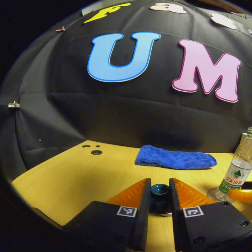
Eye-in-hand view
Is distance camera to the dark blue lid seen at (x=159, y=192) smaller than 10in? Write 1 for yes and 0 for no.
1
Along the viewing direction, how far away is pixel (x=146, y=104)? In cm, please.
The depth is 46.0cm.
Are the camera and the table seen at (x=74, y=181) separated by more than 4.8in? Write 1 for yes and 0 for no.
1
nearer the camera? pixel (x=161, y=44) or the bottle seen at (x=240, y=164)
The bottle seen at (x=240, y=164) is closest.
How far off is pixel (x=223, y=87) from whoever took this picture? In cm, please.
32.9cm.
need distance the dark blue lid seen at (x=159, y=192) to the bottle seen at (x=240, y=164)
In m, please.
I'd say 0.191m.
